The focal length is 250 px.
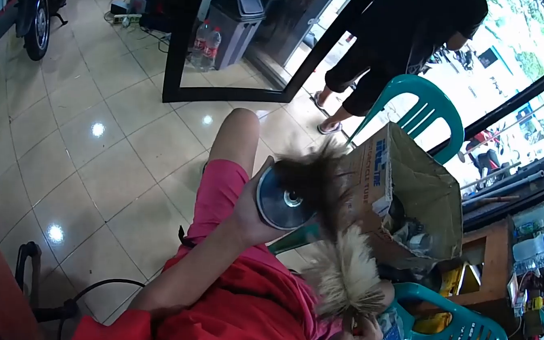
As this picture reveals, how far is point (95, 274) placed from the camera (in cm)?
78.7

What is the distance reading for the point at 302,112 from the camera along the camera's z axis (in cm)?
171.8

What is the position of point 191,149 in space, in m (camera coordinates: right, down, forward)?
(-0.411, -0.109, 1.225)

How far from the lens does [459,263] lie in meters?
1.217

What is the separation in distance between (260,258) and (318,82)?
1855 mm

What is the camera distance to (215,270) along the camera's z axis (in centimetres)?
35.0

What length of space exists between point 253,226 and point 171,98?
1118 mm

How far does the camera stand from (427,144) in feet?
9.687

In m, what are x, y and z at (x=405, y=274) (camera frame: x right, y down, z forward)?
(0.784, 0.615, 1.223)

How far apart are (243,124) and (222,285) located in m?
0.421

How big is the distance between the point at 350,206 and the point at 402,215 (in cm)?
39.7

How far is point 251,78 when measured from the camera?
1646mm

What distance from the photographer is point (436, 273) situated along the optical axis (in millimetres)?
1249

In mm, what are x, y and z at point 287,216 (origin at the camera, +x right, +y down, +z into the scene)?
(26, 79, 416)

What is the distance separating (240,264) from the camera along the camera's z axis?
1.394 ft

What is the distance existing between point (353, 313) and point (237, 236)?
0.809ft

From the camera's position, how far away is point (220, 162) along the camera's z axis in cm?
58.8

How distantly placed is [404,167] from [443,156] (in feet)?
0.561
